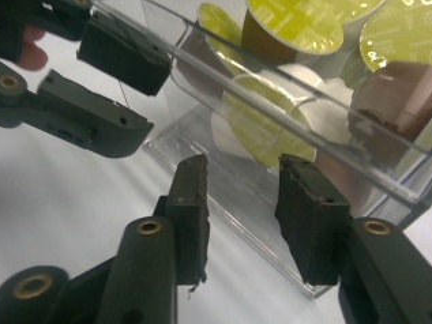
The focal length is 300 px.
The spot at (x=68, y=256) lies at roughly 7.0 inches from the camera.
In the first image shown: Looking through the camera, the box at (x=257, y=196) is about 7.7 inches away.
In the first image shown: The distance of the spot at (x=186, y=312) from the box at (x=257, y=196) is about 3.2 inches.
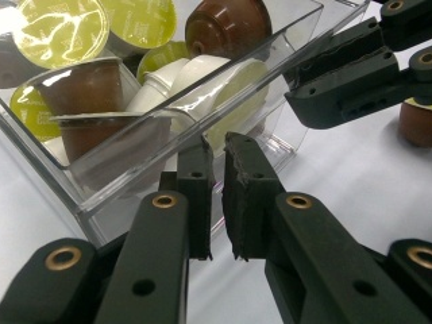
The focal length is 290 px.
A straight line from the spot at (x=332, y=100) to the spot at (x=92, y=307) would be 4.3 inches long.
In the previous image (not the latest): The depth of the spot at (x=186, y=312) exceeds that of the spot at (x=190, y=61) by 1.9 inches.
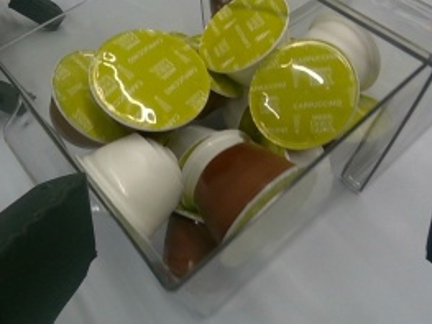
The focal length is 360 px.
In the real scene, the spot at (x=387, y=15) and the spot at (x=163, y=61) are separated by 9.6 inches, point to point.
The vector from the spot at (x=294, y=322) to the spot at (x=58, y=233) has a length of 6.1 inches.
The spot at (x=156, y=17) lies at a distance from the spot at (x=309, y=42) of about 4.0 inches.
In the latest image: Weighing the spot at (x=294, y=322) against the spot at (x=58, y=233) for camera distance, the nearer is the spot at (x=58, y=233).
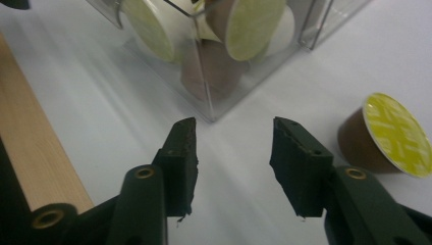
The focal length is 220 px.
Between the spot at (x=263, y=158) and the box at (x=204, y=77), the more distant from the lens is the spot at (x=263, y=158).
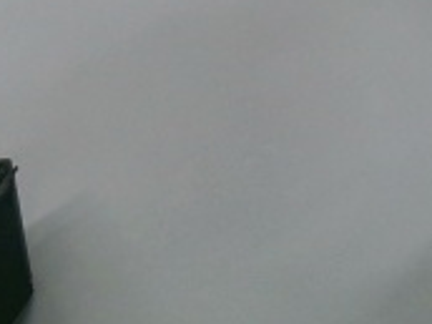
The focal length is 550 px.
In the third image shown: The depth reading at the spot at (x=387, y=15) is 12.2 inches.
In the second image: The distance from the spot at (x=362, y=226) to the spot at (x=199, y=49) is 6.0 inches.
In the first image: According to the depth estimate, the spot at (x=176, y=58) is 4.5 inches from the camera.
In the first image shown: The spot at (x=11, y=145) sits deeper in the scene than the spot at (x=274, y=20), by 3.7 inches.
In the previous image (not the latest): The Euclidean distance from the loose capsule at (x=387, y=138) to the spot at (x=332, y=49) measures 4.8 inches.
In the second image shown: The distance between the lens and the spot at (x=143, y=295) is 2.0 inches.
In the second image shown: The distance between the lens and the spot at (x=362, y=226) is 7.7 inches.
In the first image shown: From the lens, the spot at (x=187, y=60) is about 4.4 inches away.
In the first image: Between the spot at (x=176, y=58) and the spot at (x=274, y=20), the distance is 2.1 inches.
